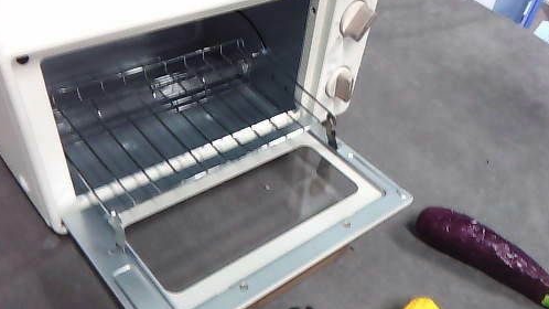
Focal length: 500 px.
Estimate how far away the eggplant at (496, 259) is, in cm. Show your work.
Physical size ≈ 3.9 cm
Endpoints: (489, 274), (507, 240)
Size in the image = √((507 − 489)² + (274 − 240)²) = 38 px
Distance = focal length × physical size / size in the image = 500 × 3.9 / 38 = 51.3 cm
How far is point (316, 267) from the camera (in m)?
0.492
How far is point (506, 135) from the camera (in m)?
0.684
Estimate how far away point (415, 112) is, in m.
0.688
